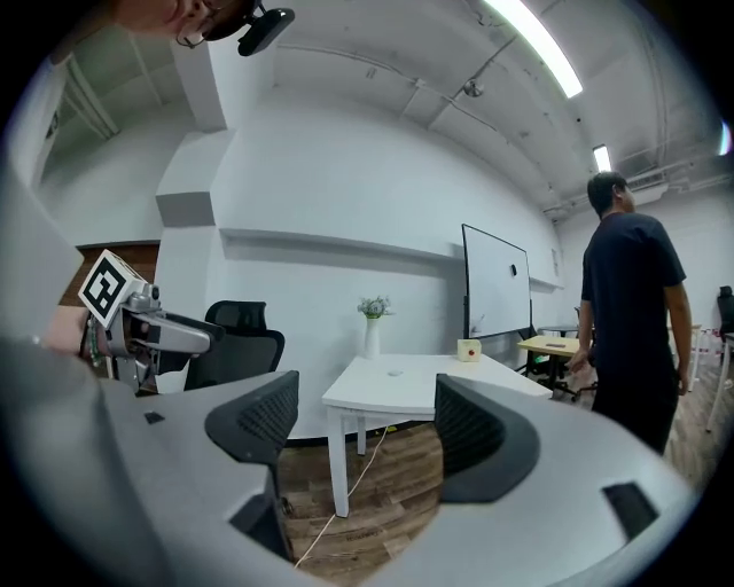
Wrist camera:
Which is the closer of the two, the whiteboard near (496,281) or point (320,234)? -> Point (320,234) is nearer.
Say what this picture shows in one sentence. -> A fisheye view from a gripper shows a white-walled room with a white table holding a vase of flowers, while a man in dark clothes stands on the right.
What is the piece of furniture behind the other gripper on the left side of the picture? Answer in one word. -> Chair
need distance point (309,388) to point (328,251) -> 945 mm
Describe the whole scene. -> The camera looks between two black gripper fingers into a bright room with white walls, a wood-look floor and long ceiling lights. A white table in the middle holds a white vase with greenery and a small pale yellow box, with a whiteboard behind it and a black office chair to the left. A man in a dark T-shirt stands on the right facing away, and part of another person's face and a second gripper with a black-and-white marker are visible on the left.
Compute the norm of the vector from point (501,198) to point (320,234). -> About 2474 mm, straight-line.
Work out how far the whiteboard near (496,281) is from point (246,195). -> They're about 2011 mm apart.
